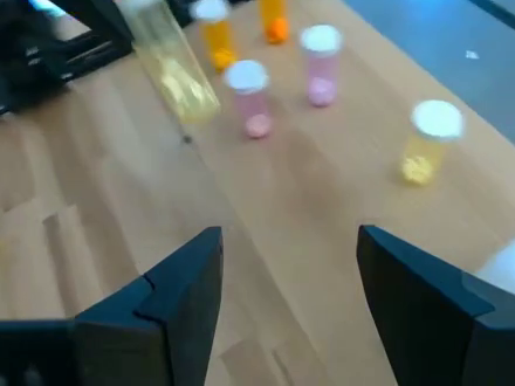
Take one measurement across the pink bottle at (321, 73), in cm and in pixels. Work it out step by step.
Physical span ≈ 6.4 cm
Edge pixels: (321, 25), (321, 107)
Span in pixels = 107 - 25 = 82 px
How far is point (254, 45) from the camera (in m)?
0.360
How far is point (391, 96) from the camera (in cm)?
30.7
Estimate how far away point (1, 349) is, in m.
0.036
